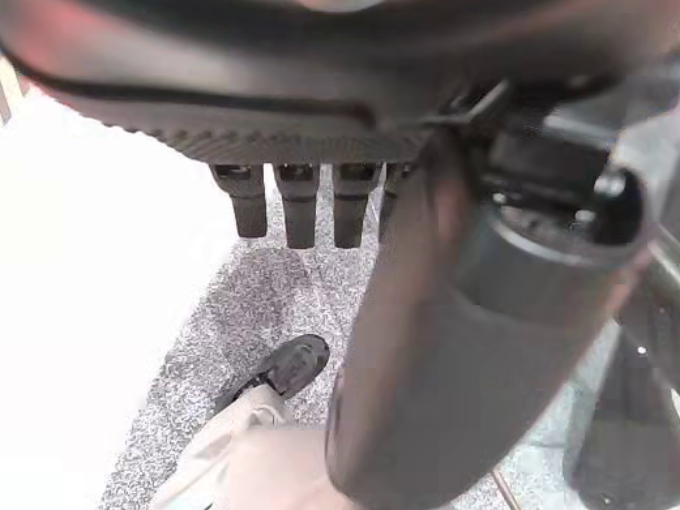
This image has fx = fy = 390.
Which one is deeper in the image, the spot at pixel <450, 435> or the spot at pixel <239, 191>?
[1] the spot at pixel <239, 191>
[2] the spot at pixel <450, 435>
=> [1]
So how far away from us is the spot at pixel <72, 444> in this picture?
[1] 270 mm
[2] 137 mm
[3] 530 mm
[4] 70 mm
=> [3]
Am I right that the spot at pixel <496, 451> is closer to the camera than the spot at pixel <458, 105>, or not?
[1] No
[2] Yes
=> [1]
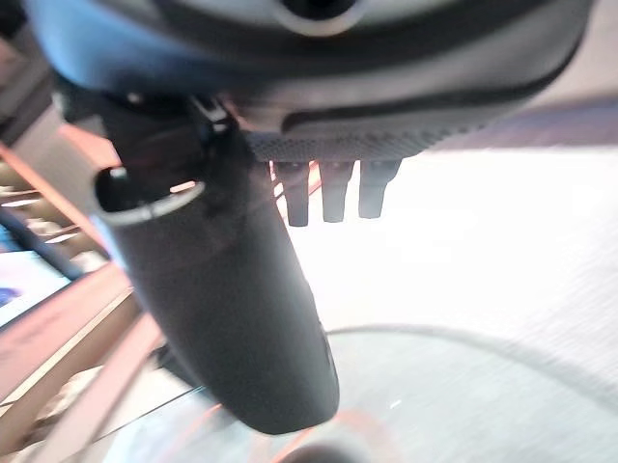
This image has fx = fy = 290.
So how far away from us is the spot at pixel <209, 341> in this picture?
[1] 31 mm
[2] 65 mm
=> [2]
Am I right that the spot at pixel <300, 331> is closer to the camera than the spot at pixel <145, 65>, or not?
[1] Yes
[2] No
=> [2]
